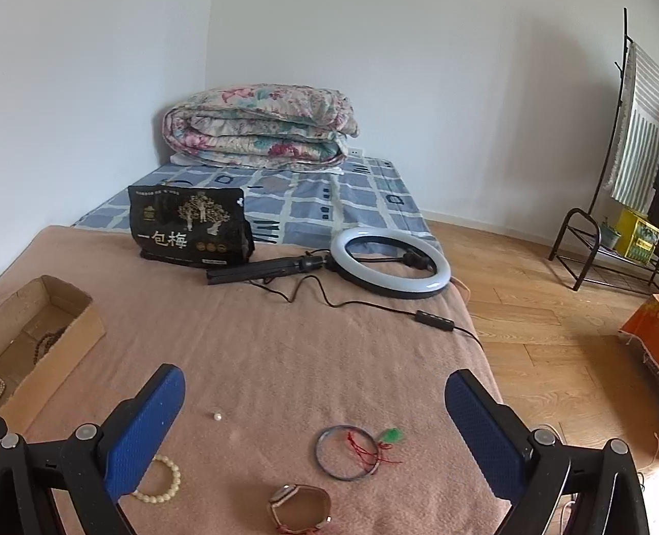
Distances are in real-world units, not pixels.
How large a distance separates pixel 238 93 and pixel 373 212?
67.5cm

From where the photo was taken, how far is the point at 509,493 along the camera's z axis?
0.06 m

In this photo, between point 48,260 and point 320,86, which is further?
point 320,86

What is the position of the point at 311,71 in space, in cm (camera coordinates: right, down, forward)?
(-7.5, -98.3, 135.6)

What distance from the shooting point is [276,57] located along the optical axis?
1.31m

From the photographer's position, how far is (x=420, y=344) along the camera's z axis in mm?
456

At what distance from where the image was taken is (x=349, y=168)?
1.31 m

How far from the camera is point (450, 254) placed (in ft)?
4.75

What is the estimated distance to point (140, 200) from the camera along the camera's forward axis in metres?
0.49

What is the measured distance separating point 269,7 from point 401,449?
5.812 feet

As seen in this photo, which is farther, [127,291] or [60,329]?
[127,291]

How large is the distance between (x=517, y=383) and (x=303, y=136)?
1.11 meters

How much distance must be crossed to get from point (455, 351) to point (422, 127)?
1.38 metres

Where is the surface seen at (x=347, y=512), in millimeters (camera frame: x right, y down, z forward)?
(21, 239, 240)

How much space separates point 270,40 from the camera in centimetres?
126.1

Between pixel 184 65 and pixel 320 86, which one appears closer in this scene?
pixel 184 65

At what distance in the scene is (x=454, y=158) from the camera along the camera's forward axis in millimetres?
1569

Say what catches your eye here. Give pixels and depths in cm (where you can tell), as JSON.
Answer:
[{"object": "bracelet", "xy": [166, 483]}, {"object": "watch", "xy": [299, 510], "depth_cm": 23.3}]
